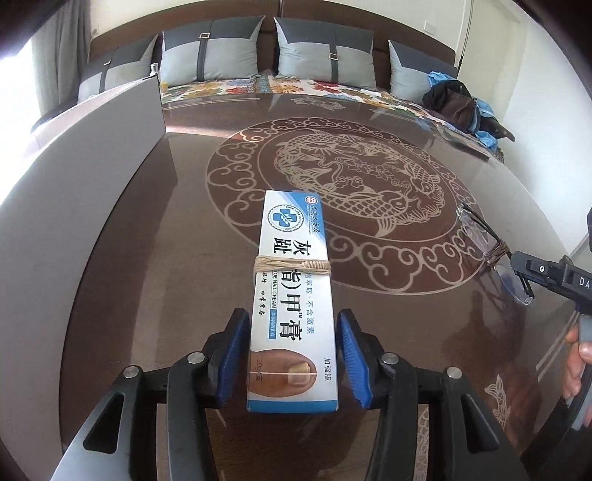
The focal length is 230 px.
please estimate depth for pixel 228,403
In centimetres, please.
9.7 centimetres, roughly.
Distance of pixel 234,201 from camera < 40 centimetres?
yes
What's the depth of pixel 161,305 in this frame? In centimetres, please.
About 12.5 centimetres from the camera.
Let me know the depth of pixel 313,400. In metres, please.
Estimated at 0.082 metres.
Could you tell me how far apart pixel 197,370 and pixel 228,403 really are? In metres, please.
I get 0.046 metres.
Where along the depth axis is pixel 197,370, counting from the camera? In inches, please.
The camera is 2.7 inches from pixel 197,370.
